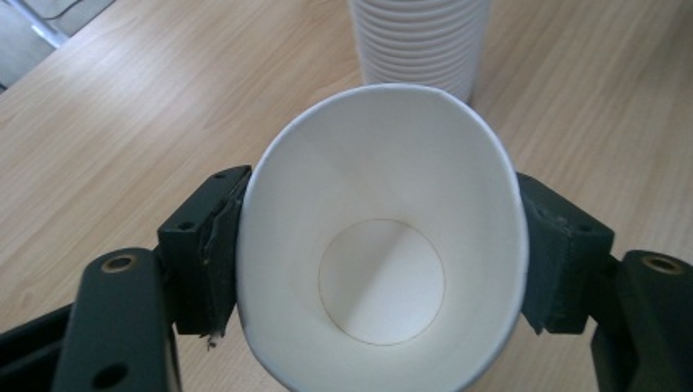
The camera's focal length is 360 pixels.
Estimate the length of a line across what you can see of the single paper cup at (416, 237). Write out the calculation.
Real size ≈ 6.9 cm
Endpoints: (239, 237), (527, 237)
Size in pixels = 527 - 239 = 288 px
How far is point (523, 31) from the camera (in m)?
0.25
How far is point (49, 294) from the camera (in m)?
0.22
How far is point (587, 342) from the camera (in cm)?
16.1
